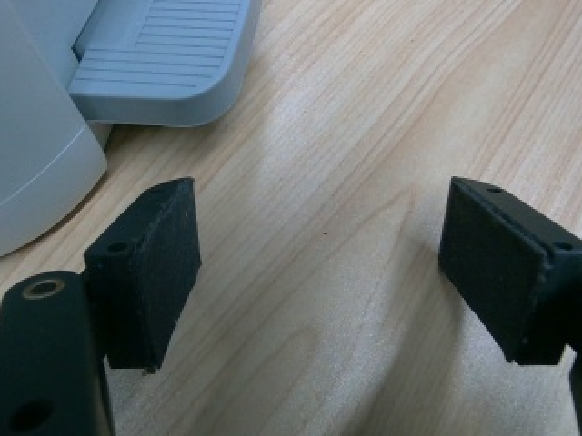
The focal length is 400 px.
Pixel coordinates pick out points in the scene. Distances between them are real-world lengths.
* **the point at (257, 375) distance from the point at (368, 260):** 4.0 centimetres.
* **measured distance the point at (415, 235) to the point at (473, 247):** 2.6 centimetres.
* **the point at (50, 46) → the point at (153, 151) length:** 4.0 centimetres.
* **the point at (415, 235) distance from lens:** 10.8 centimetres.
* **the point at (368, 260) distance to camera:** 10.5 centimetres.
* **the point at (441, 362) observed depth:** 9.4 centimetres.
